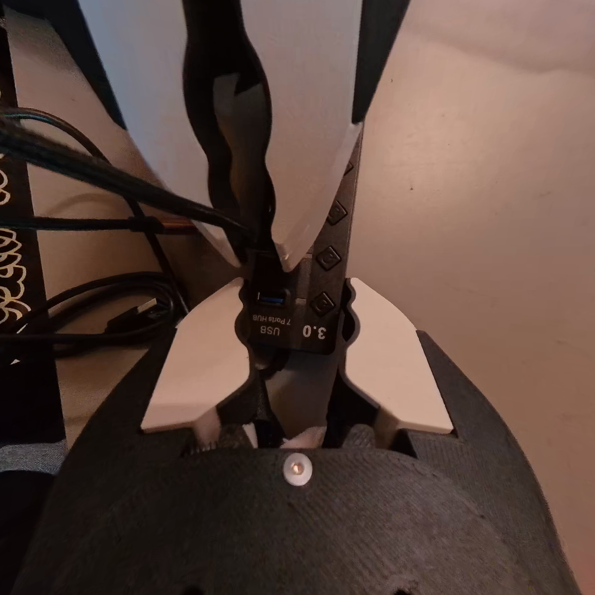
pixel (402,299) depth (from camera): 14.5 centimeters
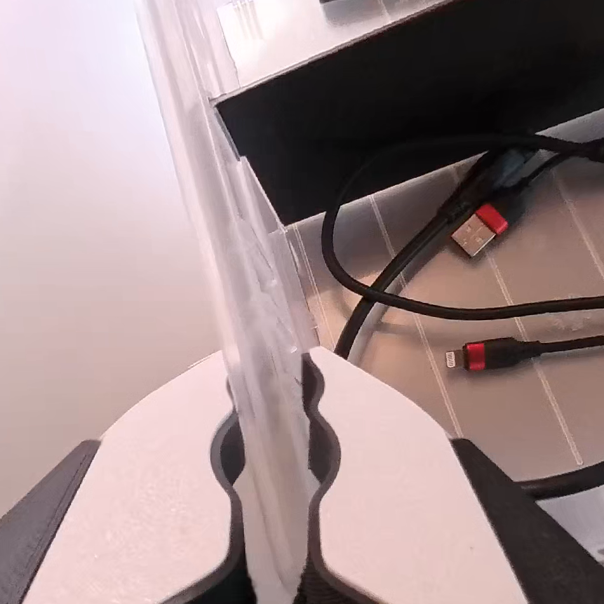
the black divider near (561,48) depth (from camera): 18.3 centimeters
